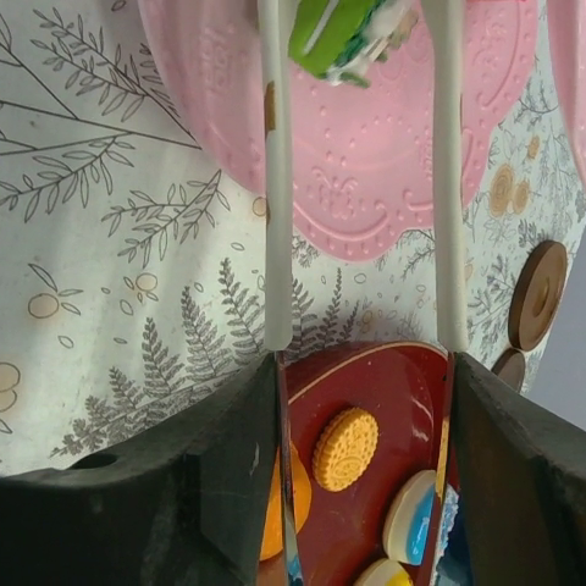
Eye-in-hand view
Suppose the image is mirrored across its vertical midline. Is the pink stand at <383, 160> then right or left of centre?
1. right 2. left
2.
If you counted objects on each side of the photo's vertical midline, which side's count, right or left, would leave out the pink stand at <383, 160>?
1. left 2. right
1.
